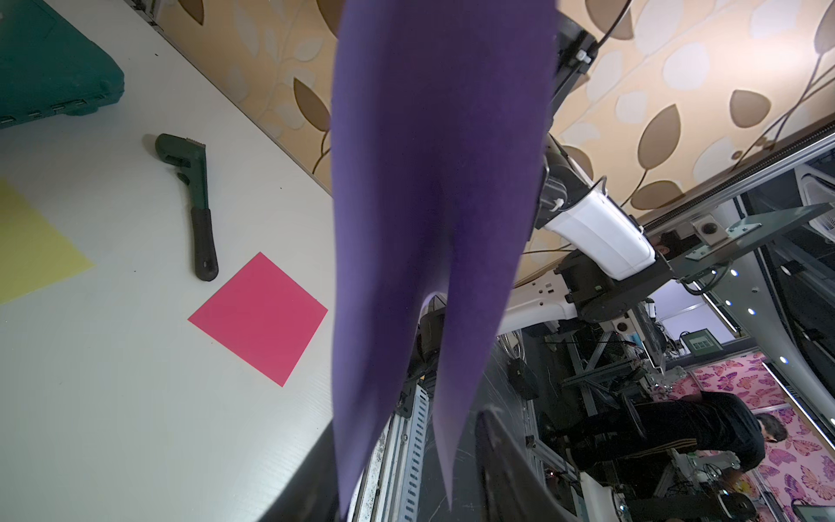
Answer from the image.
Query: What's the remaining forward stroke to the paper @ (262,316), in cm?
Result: Around 28.7 cm forward.
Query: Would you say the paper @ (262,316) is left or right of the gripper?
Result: From what I can see, left.
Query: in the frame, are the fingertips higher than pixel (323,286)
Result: No.
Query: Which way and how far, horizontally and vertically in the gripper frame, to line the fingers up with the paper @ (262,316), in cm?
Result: Shift 22.7 cm left and 17.5 cm down.
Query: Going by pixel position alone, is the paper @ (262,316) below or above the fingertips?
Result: The paper @ (262,316) appears above the fingertips in the shot.
